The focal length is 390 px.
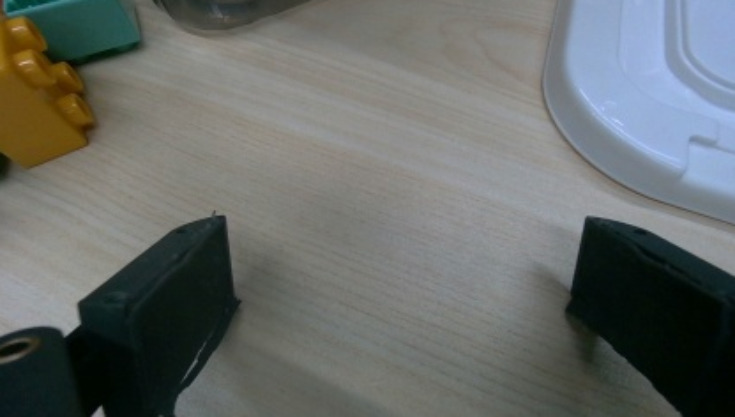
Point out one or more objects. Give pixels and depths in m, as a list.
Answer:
- orange brick [32,92]: 0.102 m
- lid [649,92]: 0.120 m

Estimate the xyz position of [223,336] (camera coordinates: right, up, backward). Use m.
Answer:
(-0.035, -0.031, -0.094)

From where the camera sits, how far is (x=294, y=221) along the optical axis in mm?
109

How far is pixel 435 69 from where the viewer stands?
0.136m

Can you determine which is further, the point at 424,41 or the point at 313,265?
the point at 424,41

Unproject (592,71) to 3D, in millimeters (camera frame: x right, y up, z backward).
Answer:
(69, 42, -117)

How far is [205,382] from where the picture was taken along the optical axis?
0.089m

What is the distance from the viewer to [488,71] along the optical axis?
5.33 inches

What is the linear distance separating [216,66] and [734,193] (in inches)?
6.41

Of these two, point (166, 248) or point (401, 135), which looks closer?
point (166, 248)

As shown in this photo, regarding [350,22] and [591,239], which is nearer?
[591,239]

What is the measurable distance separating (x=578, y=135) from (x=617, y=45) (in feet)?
0.115

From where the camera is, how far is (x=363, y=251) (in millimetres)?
104

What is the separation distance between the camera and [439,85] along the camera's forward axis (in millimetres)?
132

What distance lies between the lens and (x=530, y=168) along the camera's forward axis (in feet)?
0.381

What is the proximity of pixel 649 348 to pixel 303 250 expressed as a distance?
0.078m

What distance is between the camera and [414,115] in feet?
0.414

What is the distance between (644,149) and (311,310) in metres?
0.099
